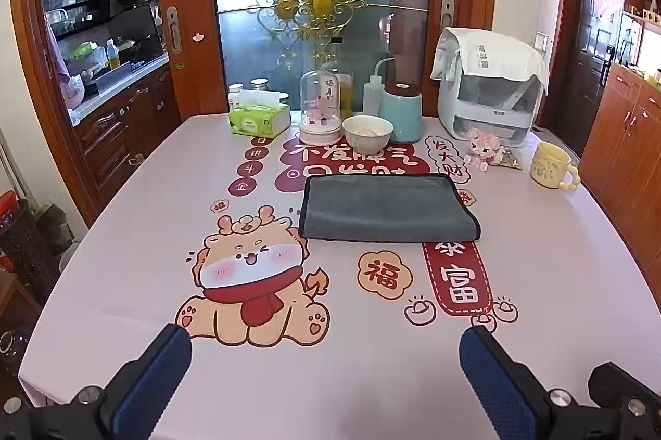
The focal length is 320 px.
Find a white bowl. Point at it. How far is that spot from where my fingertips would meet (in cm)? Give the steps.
Where the fingertips would meet: pixel (321, 320), depth ~ 13.1 cm
White bowl: pixel (368, 134), depth ~ 68.7 cm
Ahead = object depth - fingertip depth = 68.7 - 13.1 = 55.6 cm
Right of the fingertips ~ 10.6 cm
Down from the fingertips ~ -26.4 cm
Distance = sqrt(ahead**2 + right**2 + down**2) = sqrt(55.6**2 + 10.6**2 + (-26.4)**2) = 62.5 cm
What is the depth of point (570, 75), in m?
2.234
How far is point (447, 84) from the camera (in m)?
0.705
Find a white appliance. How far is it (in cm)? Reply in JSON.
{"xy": [493, 78], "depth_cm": 61.5}
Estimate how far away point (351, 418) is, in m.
0.308
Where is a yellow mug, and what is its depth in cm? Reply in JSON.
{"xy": [550, 162], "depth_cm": 57.8}
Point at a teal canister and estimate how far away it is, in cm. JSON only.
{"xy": [400, 108], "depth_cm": 68.1}
